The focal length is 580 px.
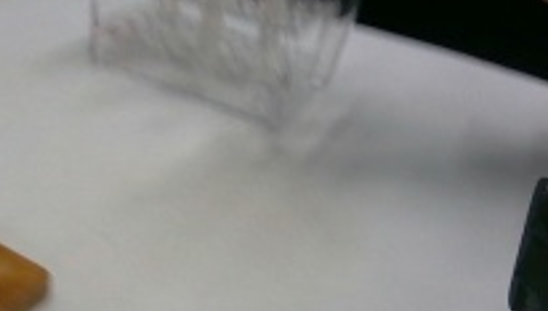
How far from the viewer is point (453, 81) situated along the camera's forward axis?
0.541m

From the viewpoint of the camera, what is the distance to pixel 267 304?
252mm

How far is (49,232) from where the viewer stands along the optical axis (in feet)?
0.846

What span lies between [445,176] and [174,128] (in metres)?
0.174

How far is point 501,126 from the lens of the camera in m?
0.472

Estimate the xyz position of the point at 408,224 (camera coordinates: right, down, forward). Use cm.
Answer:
(7.1, 3.8, 33.1)

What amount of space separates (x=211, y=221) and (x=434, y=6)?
78.5 centimetres

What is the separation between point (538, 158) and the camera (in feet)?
1.439

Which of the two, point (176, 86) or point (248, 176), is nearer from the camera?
point (248, 176)

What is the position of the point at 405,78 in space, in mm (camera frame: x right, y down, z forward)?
(110, -66, 524)

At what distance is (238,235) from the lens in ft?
0.950

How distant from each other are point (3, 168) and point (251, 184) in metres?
0.137

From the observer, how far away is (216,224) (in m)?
0.293

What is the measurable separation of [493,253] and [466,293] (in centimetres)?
4.3

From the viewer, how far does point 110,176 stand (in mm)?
306

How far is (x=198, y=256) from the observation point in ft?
0.880

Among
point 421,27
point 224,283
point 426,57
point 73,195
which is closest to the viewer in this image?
point 224,283

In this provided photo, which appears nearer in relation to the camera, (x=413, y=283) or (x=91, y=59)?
(x=413, y=283)

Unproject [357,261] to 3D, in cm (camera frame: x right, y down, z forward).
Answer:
(4.0, 5.2, 29.2)

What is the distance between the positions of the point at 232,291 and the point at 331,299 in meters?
0.045

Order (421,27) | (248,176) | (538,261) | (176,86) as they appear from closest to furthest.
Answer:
(538,261)
(248,176)
(176,86)
(421,27)

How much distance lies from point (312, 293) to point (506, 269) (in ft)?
0.363

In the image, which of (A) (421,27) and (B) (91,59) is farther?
(A) (421,27)
